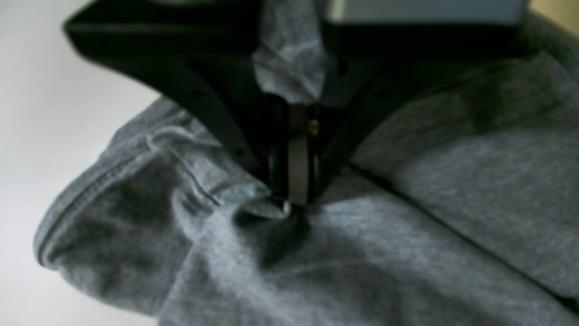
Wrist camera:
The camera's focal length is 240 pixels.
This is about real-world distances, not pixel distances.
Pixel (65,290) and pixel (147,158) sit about 83 mm from each other.
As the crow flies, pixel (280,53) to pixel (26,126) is 171 mm.
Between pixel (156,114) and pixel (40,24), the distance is 148 mm.
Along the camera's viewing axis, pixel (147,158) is 124 mm out.
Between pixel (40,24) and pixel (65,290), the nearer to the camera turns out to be pixel (65,290).
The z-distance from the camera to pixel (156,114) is 128 mm.
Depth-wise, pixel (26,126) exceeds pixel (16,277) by 22 mm.
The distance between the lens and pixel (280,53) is 132 mm.
